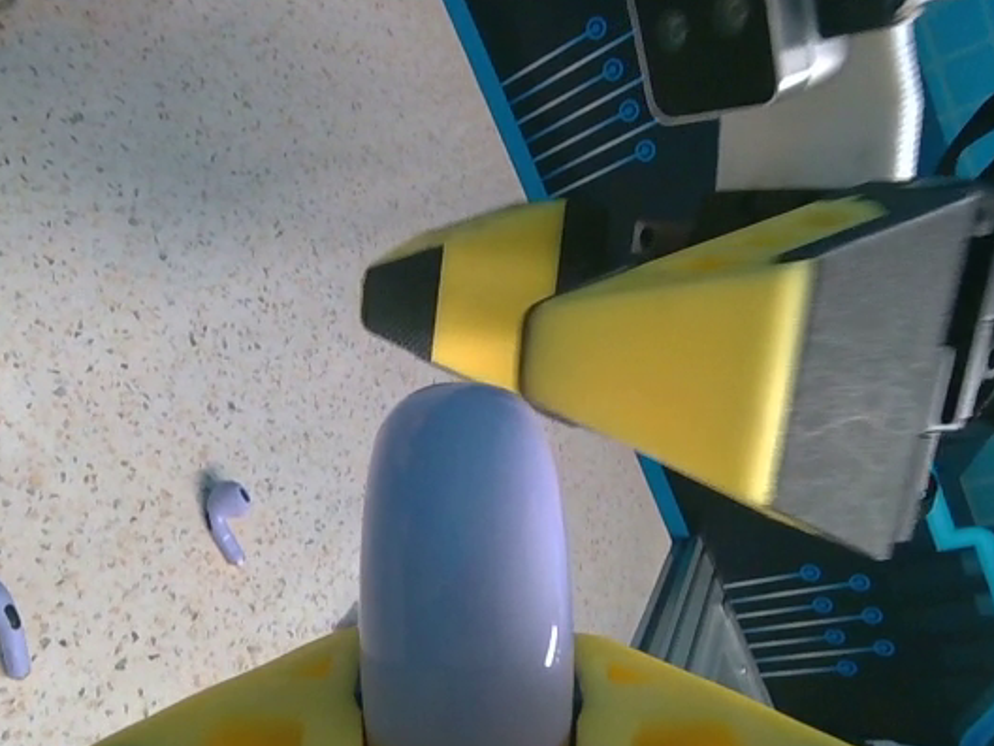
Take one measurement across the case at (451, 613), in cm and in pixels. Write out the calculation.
Real span ≈ 2.0 cm
Edges: (358, 616), (570, 610)
Span in pixels = √((570 - 358)² + (616 - 610)²) = 212 px
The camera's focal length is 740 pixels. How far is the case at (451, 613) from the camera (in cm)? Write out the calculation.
Distance from the camera = focal length · real span / span in pixels = 740 · 2.0 / 212 = 7.0 cm
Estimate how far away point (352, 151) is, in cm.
43.5
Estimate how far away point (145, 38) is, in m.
0.328
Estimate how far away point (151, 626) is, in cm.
25.5
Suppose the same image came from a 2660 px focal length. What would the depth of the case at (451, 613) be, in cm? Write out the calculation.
Distance from the camera = focal length · real span / span in pixels = 2660 · 2.0 / 212 = 25.1 cm
